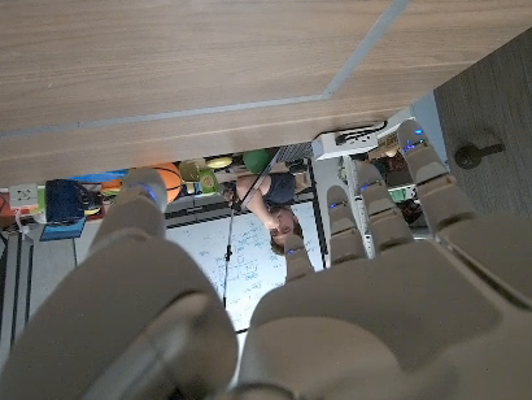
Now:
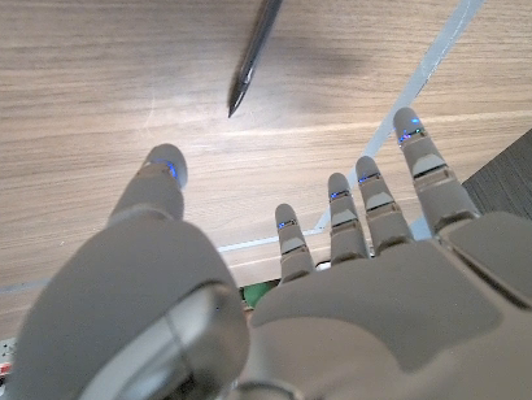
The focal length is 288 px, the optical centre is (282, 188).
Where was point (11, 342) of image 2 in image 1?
[22, 188]
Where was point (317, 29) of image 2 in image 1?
out of view
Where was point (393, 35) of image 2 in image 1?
out of view
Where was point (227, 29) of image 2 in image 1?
out of view
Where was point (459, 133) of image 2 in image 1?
out of view
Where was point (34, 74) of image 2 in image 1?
out of view
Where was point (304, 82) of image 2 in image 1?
out of view
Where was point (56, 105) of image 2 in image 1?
out of view
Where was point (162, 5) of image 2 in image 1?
out of view
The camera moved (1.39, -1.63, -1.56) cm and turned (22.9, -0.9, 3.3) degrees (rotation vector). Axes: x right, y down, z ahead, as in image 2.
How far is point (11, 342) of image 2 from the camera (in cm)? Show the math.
Same point in image 1: (22, 188)
Lens distortion: small, but non-square pixels can throw off triangulation
Estimated depth ≈ 68.9 cm
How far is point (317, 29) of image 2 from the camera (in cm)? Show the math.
Same point in image 1: out of view, so can't triangulate
Estimated depth ≈ 16.9 cm
